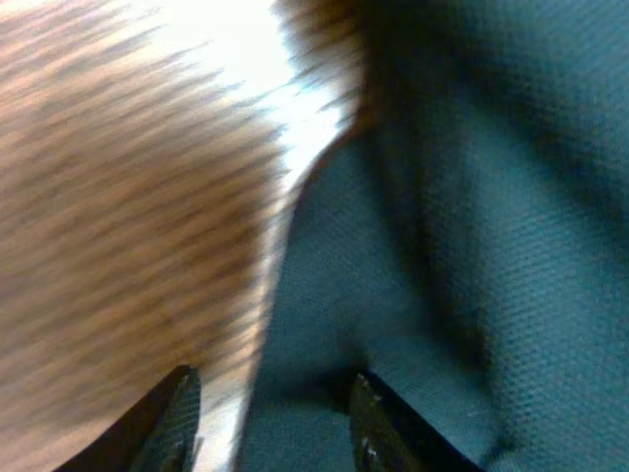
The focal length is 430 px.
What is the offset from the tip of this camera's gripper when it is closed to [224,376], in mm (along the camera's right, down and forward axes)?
(-12, -1, 2)

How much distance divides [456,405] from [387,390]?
0.031m

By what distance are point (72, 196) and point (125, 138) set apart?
0.016 meters

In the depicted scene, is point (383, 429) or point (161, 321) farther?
point (161, 321)

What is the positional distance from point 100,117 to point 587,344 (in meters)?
0.113

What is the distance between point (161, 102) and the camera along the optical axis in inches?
3.22

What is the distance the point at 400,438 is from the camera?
0.064m

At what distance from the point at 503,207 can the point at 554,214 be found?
1.0 cm

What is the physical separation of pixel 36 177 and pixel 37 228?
0.010 m

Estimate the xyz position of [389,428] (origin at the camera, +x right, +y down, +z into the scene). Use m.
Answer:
(0.012, 0.030, 0.067)

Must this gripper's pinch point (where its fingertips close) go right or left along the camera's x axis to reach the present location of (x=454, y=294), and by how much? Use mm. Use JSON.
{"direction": "right", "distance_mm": 39}

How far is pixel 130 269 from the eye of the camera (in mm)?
87

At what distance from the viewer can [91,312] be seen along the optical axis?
87 mm

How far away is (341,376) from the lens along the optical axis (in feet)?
0.332

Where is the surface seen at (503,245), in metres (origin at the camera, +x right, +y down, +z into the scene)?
(0.039, 0.002, 0.092)

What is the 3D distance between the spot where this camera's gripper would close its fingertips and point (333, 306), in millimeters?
23

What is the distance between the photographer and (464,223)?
0.301 ft

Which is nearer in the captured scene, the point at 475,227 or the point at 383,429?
the point at 383,429

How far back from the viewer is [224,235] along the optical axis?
9.0 centimetres

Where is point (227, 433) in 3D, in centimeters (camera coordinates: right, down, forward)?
(-2.1, 4.7, 10.0)

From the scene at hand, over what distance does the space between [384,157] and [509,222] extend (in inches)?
1.13

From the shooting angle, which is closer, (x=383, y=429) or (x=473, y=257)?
(x=383, y=429)

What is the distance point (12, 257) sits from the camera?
8.1 centimetres

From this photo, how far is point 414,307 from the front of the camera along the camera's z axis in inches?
3.90
